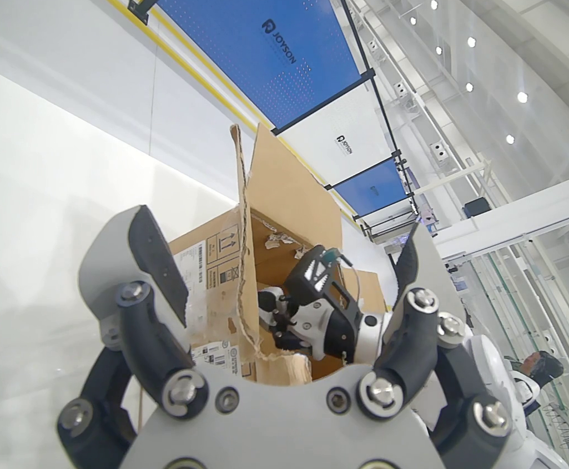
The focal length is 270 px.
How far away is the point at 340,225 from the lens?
0.564 m

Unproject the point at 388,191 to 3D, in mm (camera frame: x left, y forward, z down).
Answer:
(-1654, 4185, -679)

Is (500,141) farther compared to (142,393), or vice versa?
(500,141)

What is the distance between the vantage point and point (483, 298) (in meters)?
6.198

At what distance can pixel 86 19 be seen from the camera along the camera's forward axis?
1.160 m

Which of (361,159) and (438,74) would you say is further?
(438,74)

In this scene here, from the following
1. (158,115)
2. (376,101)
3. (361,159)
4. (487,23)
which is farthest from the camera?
(487,23)

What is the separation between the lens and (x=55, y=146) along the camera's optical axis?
0.981 feet

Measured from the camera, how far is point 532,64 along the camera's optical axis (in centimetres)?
476.9

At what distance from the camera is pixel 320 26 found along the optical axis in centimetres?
176.1

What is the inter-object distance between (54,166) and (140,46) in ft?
5.374

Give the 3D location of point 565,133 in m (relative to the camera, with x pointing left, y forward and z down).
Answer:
(-5.364, 4.537, -1.896)

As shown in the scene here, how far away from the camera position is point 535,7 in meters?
4.126

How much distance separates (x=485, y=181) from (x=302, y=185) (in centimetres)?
688.8

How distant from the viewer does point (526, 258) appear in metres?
5.755

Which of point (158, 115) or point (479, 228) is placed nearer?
point (158, 115)

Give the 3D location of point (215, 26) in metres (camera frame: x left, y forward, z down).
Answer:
(0.468, 1.647, -1.403)

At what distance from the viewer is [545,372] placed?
2183 millimetres

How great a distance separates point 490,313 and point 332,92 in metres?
6.503

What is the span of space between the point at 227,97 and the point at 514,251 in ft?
22.882

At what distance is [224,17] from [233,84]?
0.504m

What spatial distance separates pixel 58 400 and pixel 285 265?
33.8 cm

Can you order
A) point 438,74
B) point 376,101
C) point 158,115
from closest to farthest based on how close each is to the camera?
point 158,115, point 376,101, point 438,74
